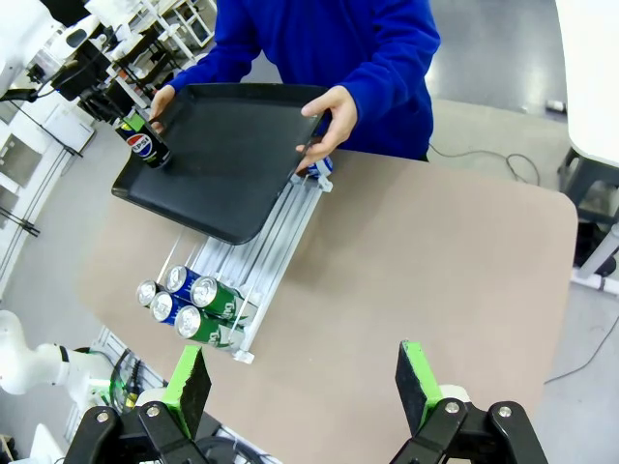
Seen from the camera, the surface at (51, 104) lies at a depth of two hundred ninety-five centimetres.
Along the camera's viewing axis, the surface at (36, 391) is two hundred five centimetres out.
Looking through the camera, the surface at (510, 153) is about one hundred fifty-one centimetres away.
Looking through the camera, the surface at (545, 220) is about fifty-one centimetres away.
The surface at (319, 91) has a depth from the camera of fifty-three centimetres.
Relative to the camera, the surface at (528, 274) sits at a depth of forty-nine centimetres.
